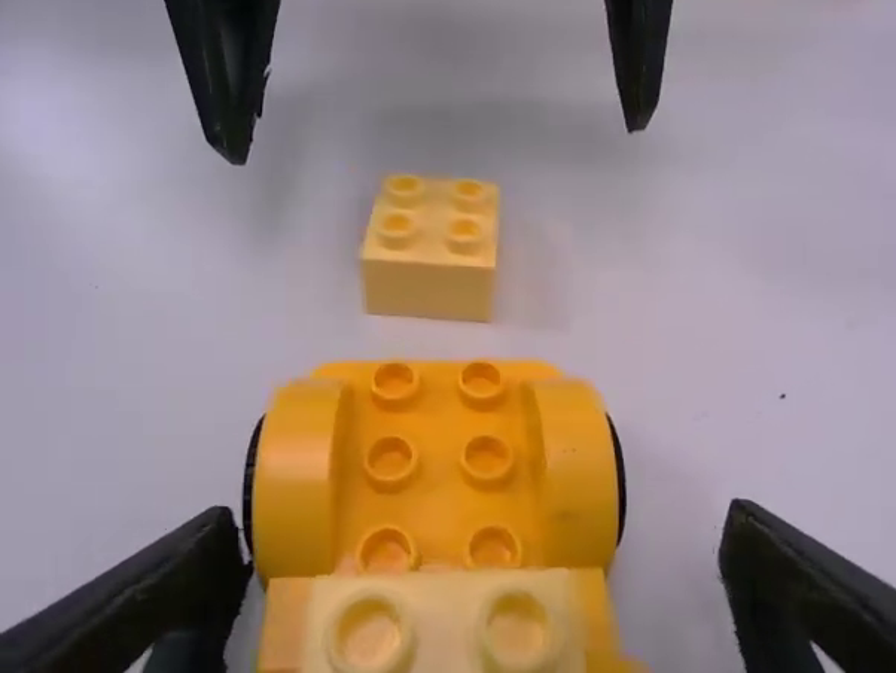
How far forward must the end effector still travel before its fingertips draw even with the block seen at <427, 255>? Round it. 0.06 meters.
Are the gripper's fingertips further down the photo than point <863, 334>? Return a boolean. True.
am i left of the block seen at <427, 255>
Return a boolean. false
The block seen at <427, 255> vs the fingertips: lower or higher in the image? Higher.
